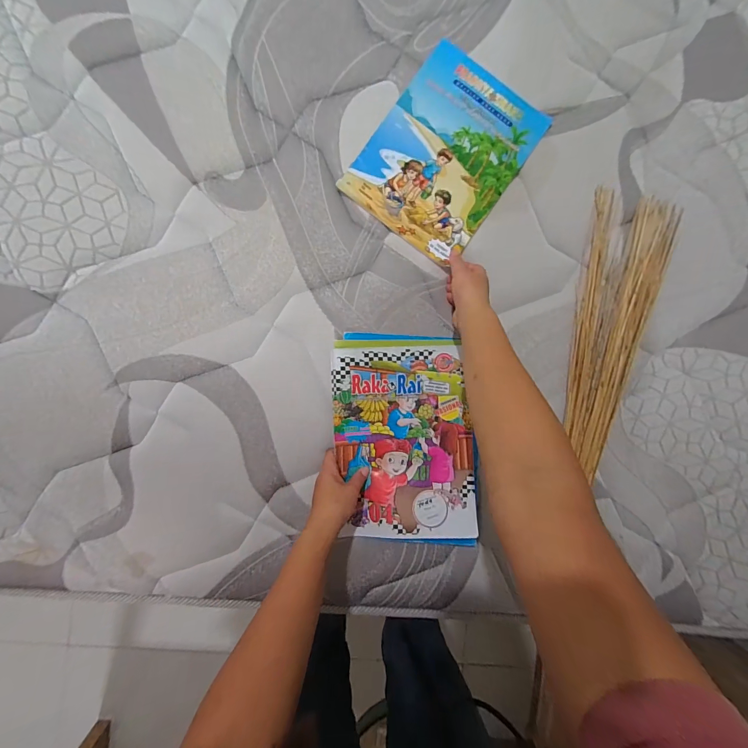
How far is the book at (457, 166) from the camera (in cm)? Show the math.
Edge pixels: (498, 79), (390, 230)
Actual size ≈ 27.5 cm
Size in pixels = sqrt((498 - 390)^2 + (230 - 79)^2) = 186 px
Focal length ≈ 350 px
Distance = focal length * actual size / size in pixels = 350 * 27.5 / 186 = 51.7 cm
